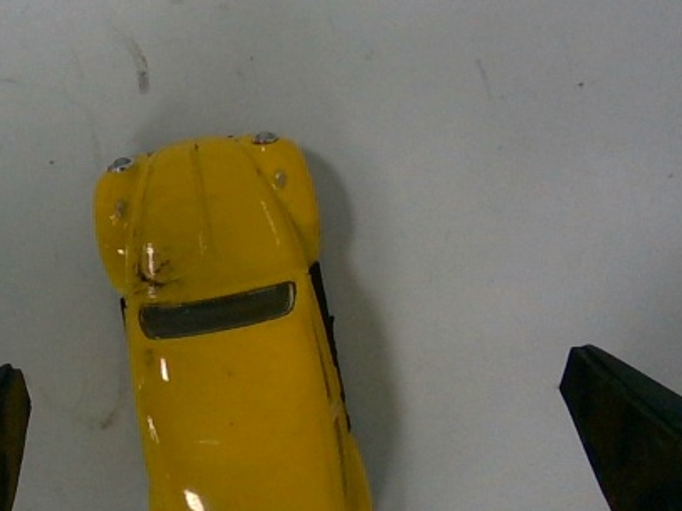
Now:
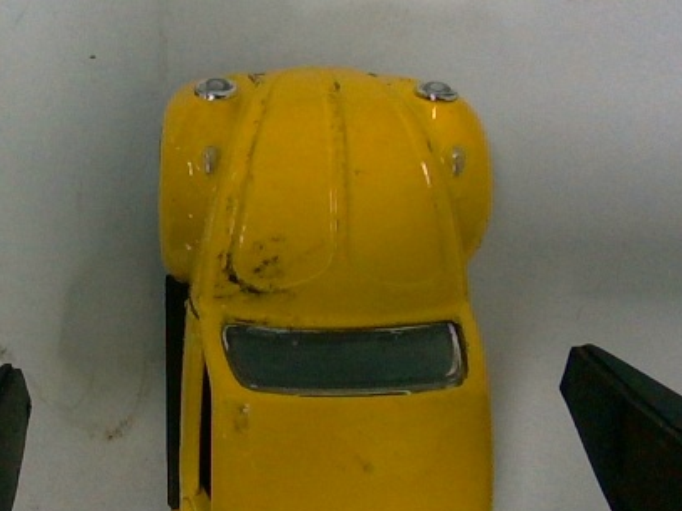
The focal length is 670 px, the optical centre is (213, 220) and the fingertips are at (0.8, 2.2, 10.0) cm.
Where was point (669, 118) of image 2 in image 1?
[462, 124]
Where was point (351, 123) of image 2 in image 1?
[203, 167]
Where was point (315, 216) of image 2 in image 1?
[189, 230]
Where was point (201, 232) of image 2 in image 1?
[123, 256]
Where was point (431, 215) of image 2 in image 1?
[264, 215]
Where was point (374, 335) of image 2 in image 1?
[238, 298]
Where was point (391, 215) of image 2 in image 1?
[232, 220]
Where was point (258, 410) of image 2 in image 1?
[160, 350]
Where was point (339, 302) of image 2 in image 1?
[211, 282]
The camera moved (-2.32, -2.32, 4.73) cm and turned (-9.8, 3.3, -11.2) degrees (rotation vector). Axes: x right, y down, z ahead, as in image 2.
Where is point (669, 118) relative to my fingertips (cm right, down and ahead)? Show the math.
Match in image 1: (462, 124)
Lens distortion: small
With the camera's turn undone = (462, 124) rotated by (9.8, -3.3, 11.2) degrees = (452, 55)
Parallax in x = 452 − 669 = -217 px
Pixels from centre = 452 − 213 = 239 px
Depth = (focal length × move right − pixels from centre × move ahead) ÷ parallax = (670 × (-2.32) − 239 × 4.73) ÷ (-217) = (-1554.4 − 1130.47) ÷ (-217) = -2684.87 ÷ (-217) = 12.4 cm
Right of the camera ≈ 8.6 cm
Down from the camera ≈ -1.9 cm
Offset = (right, down, depth) − fingertips = (8.6, -1.9, 12.4) − (0.8, 2.2, 10.0) = (7.8, -4.1, 2.4) cm
Between the fingers? no
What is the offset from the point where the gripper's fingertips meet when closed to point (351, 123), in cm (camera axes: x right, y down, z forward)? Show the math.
Match in image 1: (203, 167)
Lens distortion: small
With the camera's turn undone = (203, 167) rotated by (9.8, -3.3, 11.2) degrees = (186, 45)
Parallax in x = 186 − 351 = -165 px
Pixels from centre = 186 − 213 = -27 px
Depth = (focal length × move right − pixels from centre × move ahead) ÷ parallax = (670 × (-2.32) − (-27) × 4.73) ÷ (-165) = (-1554.4 − (-127.71)) ÷ (-165) = -1426.69 ÷ (-165) = 8.6 cm
Right of the camera = (x − centre x) × depth ÷ focal length = (351 − 213) × 8.6 ÷ 670 = 1.8 cm
Down from the camera = (y − centre y) × depth ÷ focal length = (123 − 220) × 8.6 ÷ 670 = -1.2 cm
Offset = (right, down, depth) − fingertips = (1.8, -1.2, 8.6) − (0.8, 2.2, 10.0) = (1.0, -3.4, -1.4) cm
Between the fingers? no
